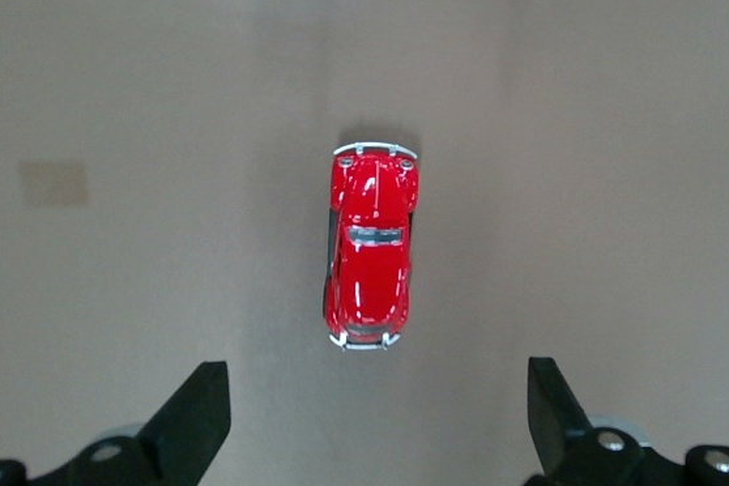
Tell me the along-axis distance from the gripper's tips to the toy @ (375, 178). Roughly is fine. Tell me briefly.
The toy @ (375, 178) lies ahead of the gripper tips, along the gripper axis, by 9 centimetres.

